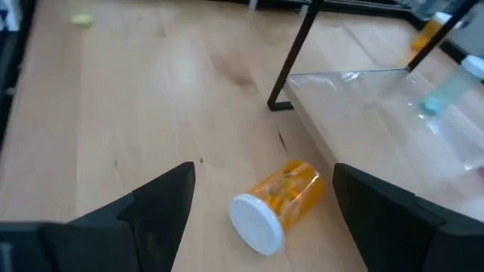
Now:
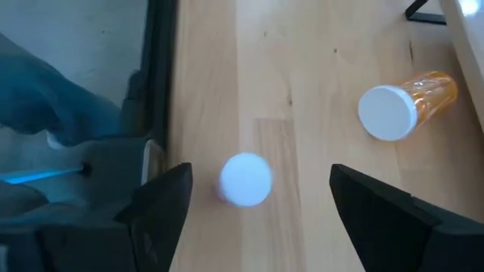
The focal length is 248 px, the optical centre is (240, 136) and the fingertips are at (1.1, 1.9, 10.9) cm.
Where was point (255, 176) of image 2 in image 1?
out of view
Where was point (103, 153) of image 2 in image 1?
out of view
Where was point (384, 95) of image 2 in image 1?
[245, 208]
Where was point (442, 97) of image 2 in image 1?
[304, 191]
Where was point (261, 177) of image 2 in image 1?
out of view
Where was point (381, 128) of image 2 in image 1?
[255, 239]
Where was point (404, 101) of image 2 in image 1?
[264, 216]
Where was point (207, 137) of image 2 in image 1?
out of view
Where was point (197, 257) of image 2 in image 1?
out of view
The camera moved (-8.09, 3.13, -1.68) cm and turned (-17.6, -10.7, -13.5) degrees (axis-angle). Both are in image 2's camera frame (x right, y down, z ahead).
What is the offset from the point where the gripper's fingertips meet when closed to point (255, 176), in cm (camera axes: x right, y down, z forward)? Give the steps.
Same point in image 1: out of view, so can't triangulate
Estimated depth ≈ 12.6 cm
Right of the camera = (x − centre x) × depth / focal length = (255 − 240) × 12.6 / 248 = 0.8 cm
Down from the camera = (y − centre y) × depth / focal length = (176 − 136) × 12.6 / 248 = 2.0 cm
From the fingertips = (right, down, depth) − fingertips = (0.8, 2.0, 12.6) − (1.1, 1.9, 10.9) = (-0.3, 0.1, 1.7) cm
If I closed now, would that point be between the fingertips? no
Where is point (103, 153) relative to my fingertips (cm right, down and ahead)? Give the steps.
Same point in image 1: out of view, so can't triangulate
Estimated depth ≈ 12.2 cm
Right of the camera = (x − centre x) × depth / focal length = (103 − 240) × 12.2 / 248 = -6.7 cm
Down from the camera = (y − centre y) × depth / focal length = (153 − 136) × 12.2 / 248 = 0.8 cm
From the fingertips = (right, down, depth) − fingertips = (-6.7, 0.8, 12.2) − (1.1, 1.9, 10.9) = (-7.8, -1.1, 1.3) cm
If I closed now, would that point be between the fingertips? no
